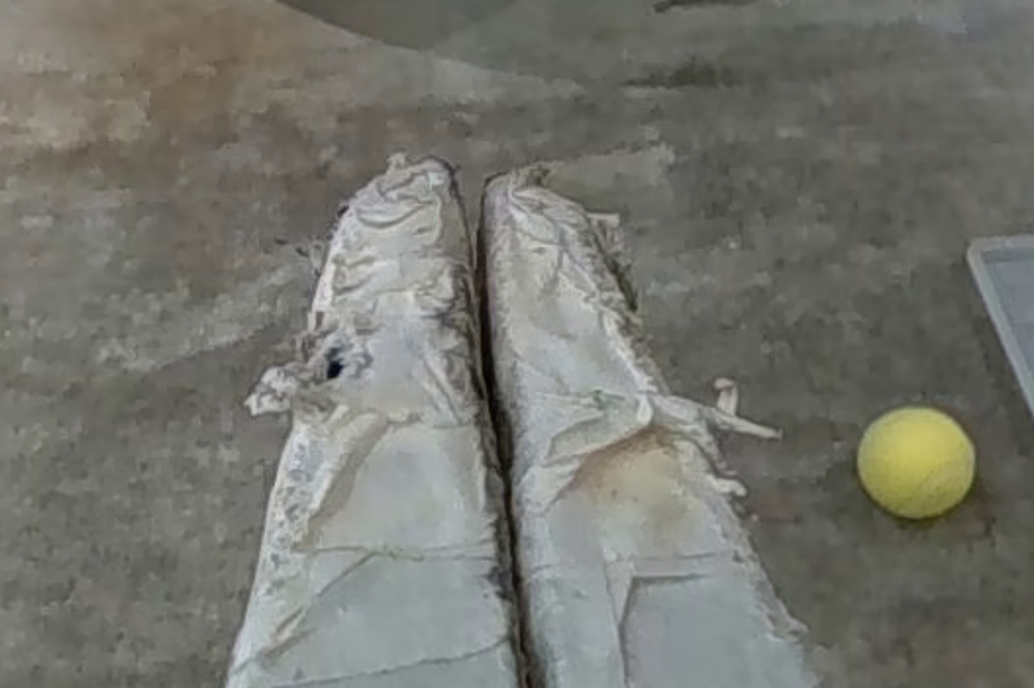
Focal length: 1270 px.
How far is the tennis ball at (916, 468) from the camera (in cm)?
76.0
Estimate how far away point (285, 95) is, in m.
1.017
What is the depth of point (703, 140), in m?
0.956
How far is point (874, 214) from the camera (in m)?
0.904
